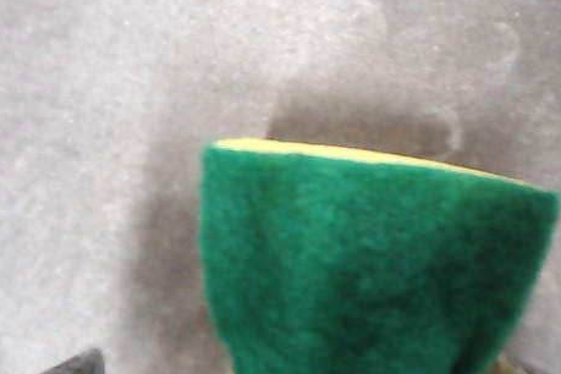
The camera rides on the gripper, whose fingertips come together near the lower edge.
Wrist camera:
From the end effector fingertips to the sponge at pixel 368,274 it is 40 mm.
